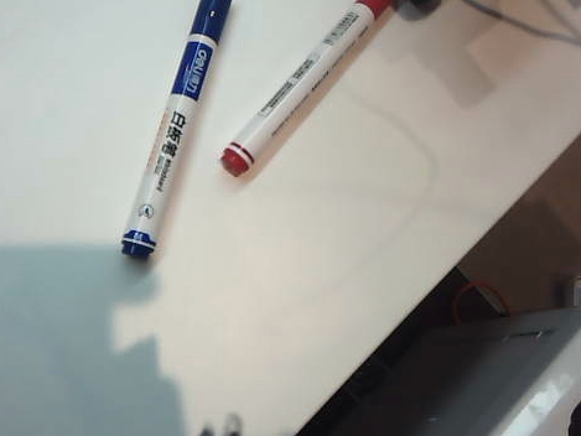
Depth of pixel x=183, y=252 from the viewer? 0.270 m
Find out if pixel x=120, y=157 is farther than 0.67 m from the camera no
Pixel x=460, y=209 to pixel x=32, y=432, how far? 0.235 m
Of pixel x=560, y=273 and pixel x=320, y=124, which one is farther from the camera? pixel x=560, y=273
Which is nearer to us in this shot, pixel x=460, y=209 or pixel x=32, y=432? pixel x=32, y=432
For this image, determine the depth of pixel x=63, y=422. 0.246 m
